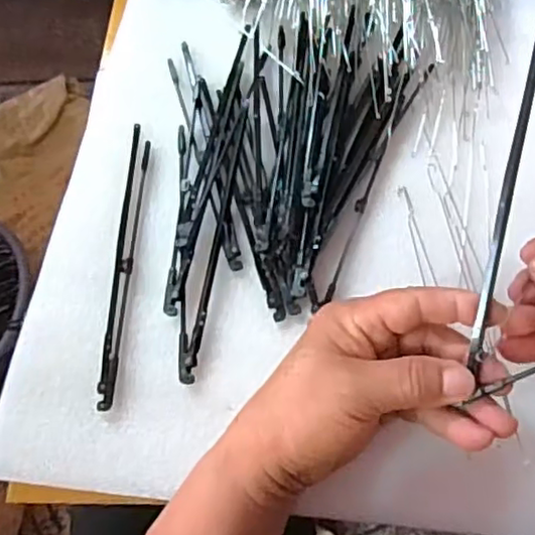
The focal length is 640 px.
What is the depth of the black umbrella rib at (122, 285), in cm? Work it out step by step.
Opposite edges: (142, 136), (101, 411)
Physical size ≈ 17.4 cm
Size in the image = √((142 − 101)² + (411 − 136)²) = 278 px
Distance from the camera = focal length × physical size / size in the image = 640 × 17.4 / 278 = 40.1 cm
